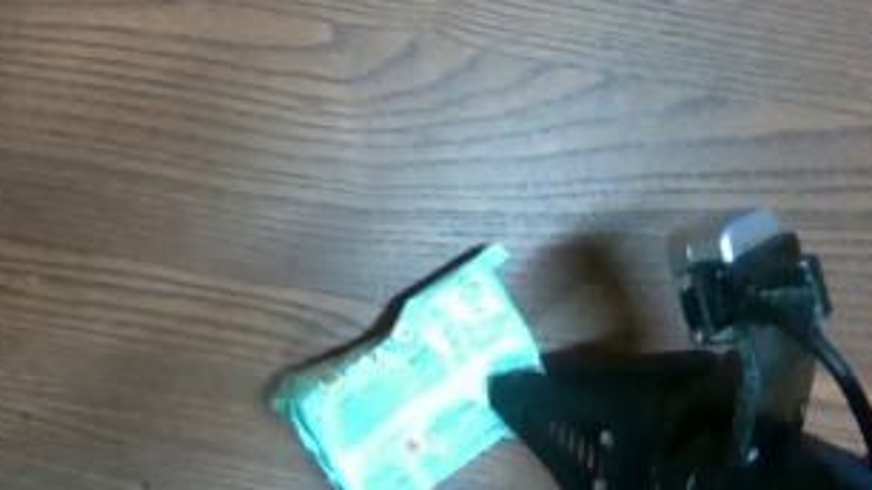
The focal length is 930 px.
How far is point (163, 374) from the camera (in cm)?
40.9
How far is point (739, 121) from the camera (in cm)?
43.0
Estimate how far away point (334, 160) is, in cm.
42.1
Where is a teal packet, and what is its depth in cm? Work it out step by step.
Pixel: (388, 411)
Edge pixels: (321, 461), (525, 325)
Span in pixels = sqrt((525 - 321)^2 + (461 - 325)^2) = 245 px
Actual span: about 10.3 cm
Distance from the camera = focal length * actual span / span in pixels = 930 * 10.3 / 245 = 39.1 cm
